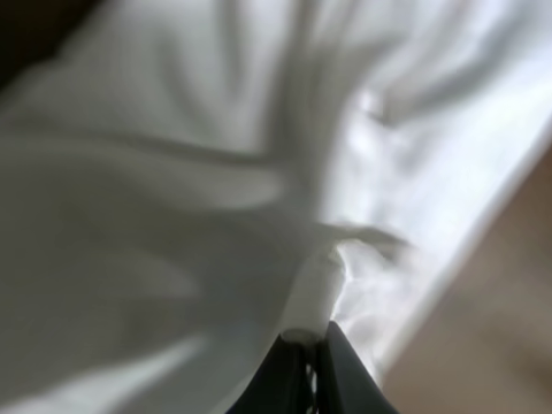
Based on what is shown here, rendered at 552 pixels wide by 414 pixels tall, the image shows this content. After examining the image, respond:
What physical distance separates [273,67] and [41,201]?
0.261 ft

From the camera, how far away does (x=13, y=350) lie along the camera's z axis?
125 mm

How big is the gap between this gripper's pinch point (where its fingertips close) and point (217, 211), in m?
0.053

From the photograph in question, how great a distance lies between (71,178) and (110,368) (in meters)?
0.066

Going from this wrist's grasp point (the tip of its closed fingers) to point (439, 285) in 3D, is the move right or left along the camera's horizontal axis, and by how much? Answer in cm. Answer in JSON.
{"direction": "right", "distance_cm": 6.2}

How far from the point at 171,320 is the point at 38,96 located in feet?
0.263

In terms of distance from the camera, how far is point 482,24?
12.4 cm

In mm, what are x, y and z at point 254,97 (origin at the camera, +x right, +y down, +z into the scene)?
(-6, -34, 116)

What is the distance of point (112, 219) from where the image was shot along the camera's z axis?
122mm

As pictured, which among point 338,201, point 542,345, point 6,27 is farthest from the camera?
point 542,345

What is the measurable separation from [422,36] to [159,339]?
0.453 feet

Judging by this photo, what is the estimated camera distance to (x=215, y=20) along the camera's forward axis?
0.107m

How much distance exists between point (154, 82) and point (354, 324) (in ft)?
0.375

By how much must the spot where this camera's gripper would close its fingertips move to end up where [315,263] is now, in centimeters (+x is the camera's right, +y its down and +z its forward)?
(0.7, -1.3, 4.3)

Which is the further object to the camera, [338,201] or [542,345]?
[542,345]

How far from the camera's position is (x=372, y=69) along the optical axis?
121 millimetres

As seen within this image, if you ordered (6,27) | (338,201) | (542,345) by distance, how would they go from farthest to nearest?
(542,345)
(338,201)
(6,27)

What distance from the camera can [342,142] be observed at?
0.126 metres

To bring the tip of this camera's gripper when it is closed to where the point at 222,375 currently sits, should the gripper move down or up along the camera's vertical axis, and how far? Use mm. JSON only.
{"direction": "down", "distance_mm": 30}

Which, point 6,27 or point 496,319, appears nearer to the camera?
point 6,27

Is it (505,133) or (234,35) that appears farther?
(505,133)

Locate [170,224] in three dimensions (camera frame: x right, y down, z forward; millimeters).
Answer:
(-34, 6, 126)

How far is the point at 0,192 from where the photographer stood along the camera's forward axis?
114mm

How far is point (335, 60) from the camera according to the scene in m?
0.118

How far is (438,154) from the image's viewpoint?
0.137 meters

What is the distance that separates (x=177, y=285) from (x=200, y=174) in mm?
40

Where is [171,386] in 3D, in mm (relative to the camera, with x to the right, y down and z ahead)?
(-38, 66, 141)
